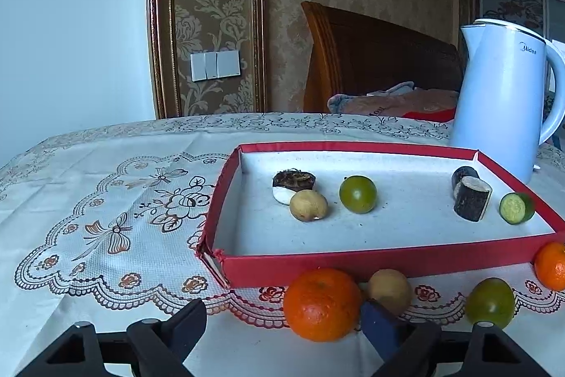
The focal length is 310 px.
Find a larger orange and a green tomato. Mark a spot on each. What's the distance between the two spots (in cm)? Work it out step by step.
Larger orange: pixel (322, 302), depth ≈ 15.6 cm
Green tomato: pixel (356, 191), depth ≈ 26.3 cm
Difference across the image ≈ 8.3 cm
Depth difference = 26.3 − 15.6 = 10.7 cm
Total distance = √(difference across the image² + depth difference²) = √(8.3² + 10.7²) = 13.5 cm
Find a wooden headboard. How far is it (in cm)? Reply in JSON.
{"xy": [361, 54], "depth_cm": 119.8}
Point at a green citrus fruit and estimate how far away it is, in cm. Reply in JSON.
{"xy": [492, 302], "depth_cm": 15.1}
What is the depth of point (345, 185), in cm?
26.9
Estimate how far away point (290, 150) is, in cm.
34.0
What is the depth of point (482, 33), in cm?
29.7
